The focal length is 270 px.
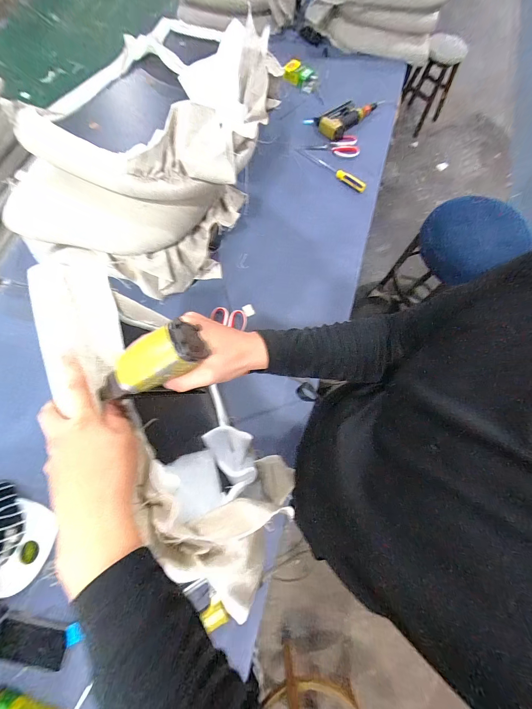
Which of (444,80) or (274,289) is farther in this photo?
(444,80)

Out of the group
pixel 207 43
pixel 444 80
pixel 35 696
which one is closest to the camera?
pixel 35 696

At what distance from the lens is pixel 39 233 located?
27.58 inches

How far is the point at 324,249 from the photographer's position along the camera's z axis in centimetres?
88.9

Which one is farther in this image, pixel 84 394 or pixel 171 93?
pixel 171 93

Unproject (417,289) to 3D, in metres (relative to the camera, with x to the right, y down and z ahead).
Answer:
(0.907, -0.388, 1.638)

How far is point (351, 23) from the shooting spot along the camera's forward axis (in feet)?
3.39

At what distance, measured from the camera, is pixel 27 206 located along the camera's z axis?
66.8 centimetres

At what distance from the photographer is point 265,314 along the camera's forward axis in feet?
2.73

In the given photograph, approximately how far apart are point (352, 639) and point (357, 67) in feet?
7.84

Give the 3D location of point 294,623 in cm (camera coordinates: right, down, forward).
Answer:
(12.7, 121.6, 123.4)

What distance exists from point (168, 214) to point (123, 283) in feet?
0.84

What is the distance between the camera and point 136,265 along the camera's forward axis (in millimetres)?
697

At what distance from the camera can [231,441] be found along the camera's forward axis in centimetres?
61.2

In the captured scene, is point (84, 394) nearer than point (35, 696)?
Yes

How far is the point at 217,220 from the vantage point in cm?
75.4

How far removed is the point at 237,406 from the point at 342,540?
433 millimetres

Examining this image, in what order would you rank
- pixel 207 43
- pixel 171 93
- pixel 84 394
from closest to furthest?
pixel 84 394, pixel 171 93, pixel 207 43

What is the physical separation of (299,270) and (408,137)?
169.8 cm

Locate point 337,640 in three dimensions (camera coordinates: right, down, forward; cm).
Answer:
(31.6, 127.1, 121.3)

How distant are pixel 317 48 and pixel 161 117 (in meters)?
0.81

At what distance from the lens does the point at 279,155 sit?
3.184ft

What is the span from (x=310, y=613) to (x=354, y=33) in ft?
8.20
